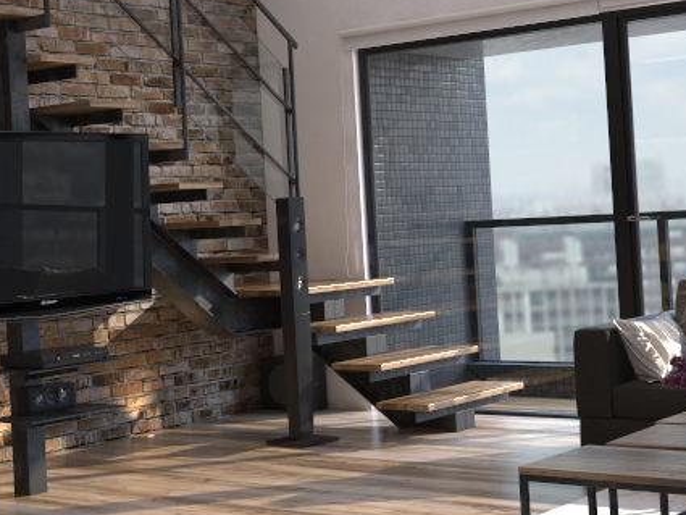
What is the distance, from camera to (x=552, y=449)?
650 cm

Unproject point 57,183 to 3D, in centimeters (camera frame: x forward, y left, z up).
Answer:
(598, 120, 31)

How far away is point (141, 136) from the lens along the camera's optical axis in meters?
6.35

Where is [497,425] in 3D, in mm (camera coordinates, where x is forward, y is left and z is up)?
(7308, -783, -846)

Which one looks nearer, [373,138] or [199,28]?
[199,28]

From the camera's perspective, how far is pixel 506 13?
743 centimetres

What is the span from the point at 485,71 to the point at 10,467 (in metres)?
3.17

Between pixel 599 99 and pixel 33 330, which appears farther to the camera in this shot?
pixel 599 99

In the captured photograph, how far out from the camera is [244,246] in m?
8.35

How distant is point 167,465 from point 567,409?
2.13m

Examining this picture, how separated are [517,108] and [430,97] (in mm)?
556

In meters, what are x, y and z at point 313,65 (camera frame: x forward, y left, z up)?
(8.24, 0.17, 1.11)

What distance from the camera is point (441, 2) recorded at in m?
7.68

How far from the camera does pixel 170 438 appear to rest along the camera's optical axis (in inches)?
294

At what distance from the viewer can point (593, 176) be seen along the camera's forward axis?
23.9ft

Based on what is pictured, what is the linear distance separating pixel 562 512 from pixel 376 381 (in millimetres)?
2474

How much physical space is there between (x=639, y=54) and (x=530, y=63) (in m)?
0.61

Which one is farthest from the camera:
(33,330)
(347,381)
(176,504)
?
(347,381)

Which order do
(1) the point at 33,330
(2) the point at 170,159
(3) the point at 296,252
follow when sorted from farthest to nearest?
(3) the point at 296,252 → (2) the point at 170,159 → (1) the point at 33,330

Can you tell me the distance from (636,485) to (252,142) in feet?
11.5

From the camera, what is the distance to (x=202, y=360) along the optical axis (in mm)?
8043

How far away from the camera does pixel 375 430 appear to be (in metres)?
7.36

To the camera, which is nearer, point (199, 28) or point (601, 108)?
point (199, 28)
